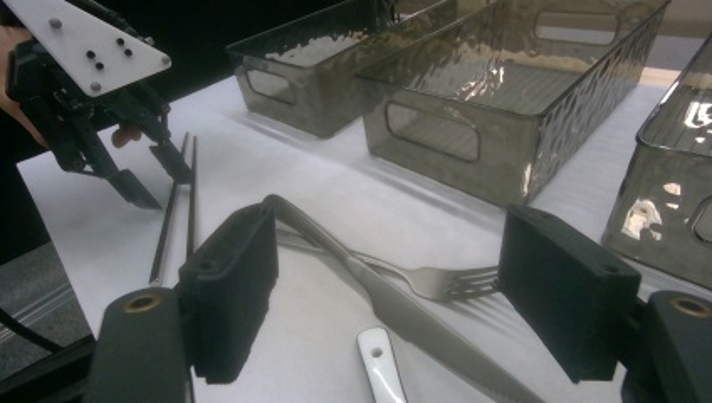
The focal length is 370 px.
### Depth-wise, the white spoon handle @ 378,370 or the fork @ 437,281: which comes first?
the white spoon handle

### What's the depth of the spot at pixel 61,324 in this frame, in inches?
approx. 43.9in

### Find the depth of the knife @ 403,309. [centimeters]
approx. 21.2cm

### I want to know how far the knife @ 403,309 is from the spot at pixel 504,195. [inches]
approx. 4.3in

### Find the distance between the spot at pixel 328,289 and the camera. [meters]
approx. 0.233m

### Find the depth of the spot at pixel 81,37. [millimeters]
approx. 214mm

